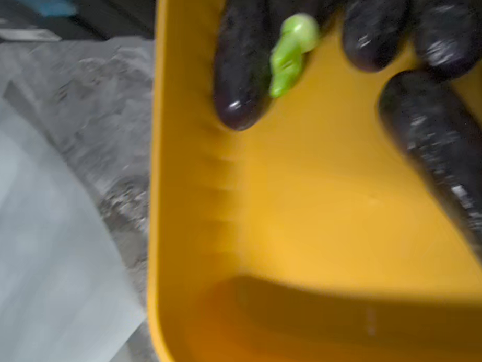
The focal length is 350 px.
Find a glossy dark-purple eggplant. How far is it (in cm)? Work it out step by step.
Location: (246, 31)
Edge pixels: (219, 28), (272, 32)
Size in the image = sqrt((272 - 219)^2 + (32 - 28)^2) = 53 px
Actual size: about 3.7 cm
Distance from the camera = focal length * actual size / size in the image = 350 * 3.7 / 53 = 24.4 cm
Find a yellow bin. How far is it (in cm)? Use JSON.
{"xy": [319, 291], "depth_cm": 23.8}
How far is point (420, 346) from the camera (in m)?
0.210
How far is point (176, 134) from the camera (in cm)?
22.5
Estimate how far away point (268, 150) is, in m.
0.264
